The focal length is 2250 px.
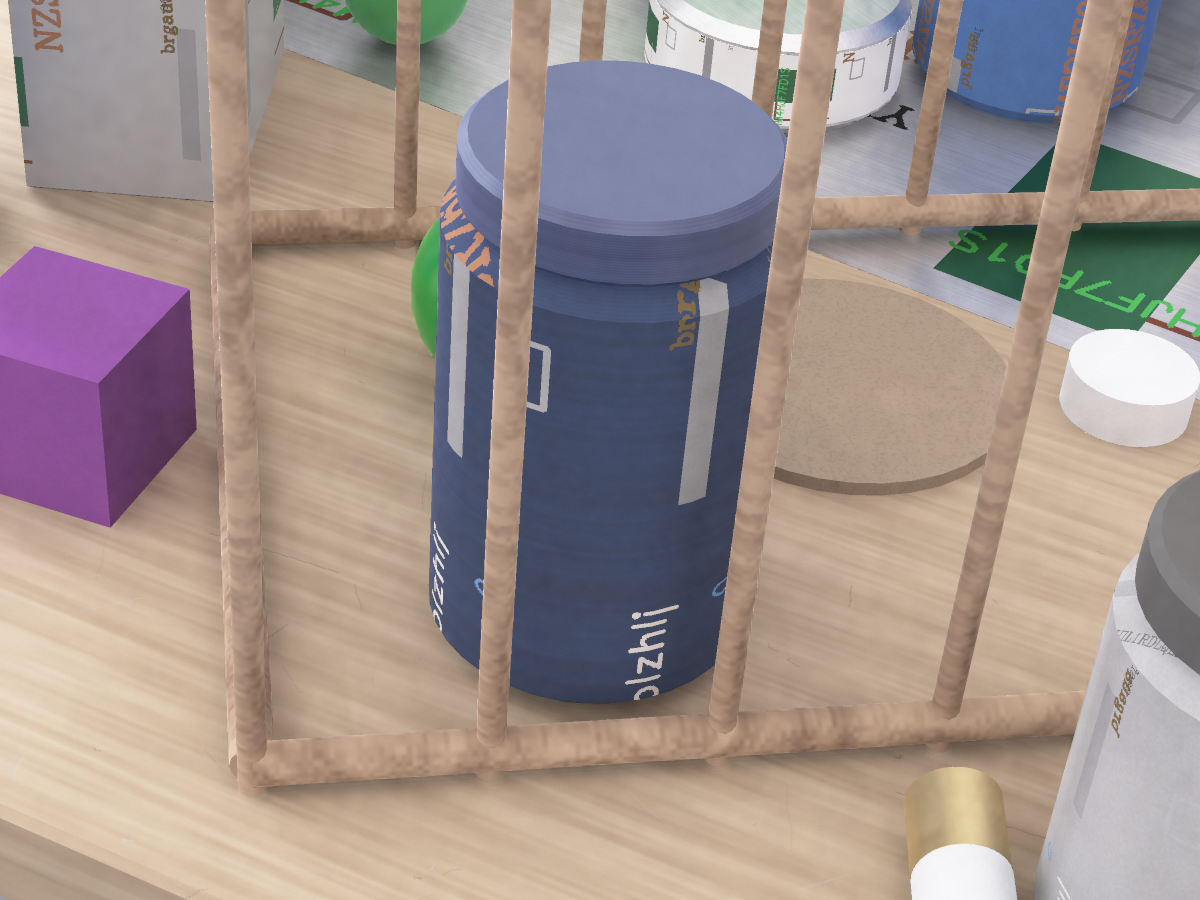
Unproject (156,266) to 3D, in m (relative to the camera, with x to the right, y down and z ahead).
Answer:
(-0.125, -0.052, 0.635)

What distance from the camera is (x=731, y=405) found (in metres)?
0.461

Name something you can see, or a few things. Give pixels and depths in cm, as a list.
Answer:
- battery (958, 837): 45.6 cm
- coaster (884, 393): 60.4 cm

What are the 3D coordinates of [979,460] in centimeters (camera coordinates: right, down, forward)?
(9.9, 0.3, 58.5)

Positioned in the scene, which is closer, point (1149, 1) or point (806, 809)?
point (806, 809)

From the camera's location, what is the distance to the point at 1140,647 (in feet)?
1.332

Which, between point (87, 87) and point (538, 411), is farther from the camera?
point (87, 87)

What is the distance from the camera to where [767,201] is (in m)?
0.441

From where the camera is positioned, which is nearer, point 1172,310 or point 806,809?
point 806,809

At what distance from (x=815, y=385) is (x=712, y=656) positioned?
119 millimetres

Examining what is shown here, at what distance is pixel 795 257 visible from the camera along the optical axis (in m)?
0.414

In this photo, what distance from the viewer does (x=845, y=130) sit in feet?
2.374

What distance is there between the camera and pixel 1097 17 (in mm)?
393

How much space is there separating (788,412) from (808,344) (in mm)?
33

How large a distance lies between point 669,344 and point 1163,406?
20.1cm

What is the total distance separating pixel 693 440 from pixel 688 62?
28.1 centimetres

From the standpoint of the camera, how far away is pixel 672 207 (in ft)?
1.422

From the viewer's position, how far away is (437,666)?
0.515 metres
